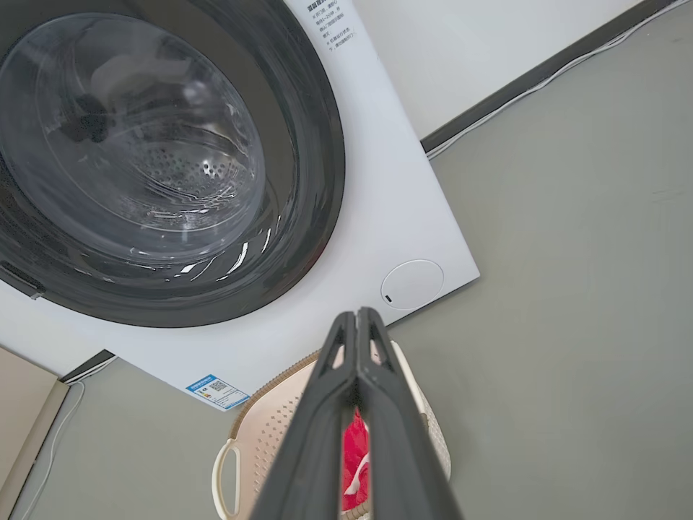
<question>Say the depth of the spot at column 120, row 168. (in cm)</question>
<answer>46.9 centimeters, roughly.</answer>
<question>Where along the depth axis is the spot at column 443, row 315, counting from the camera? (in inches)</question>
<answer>The camera is 25.4 inches from the spot at column 443, row 315.</answer>
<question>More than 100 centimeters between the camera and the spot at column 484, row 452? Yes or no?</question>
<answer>no</answer>
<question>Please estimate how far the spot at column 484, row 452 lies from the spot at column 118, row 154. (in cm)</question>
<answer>It comes to 61.9 centimeters.</answer>
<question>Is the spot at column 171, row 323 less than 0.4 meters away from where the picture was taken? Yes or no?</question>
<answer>no</answer>
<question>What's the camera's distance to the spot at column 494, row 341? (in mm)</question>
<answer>Looks like 561 millimeters.</answer>
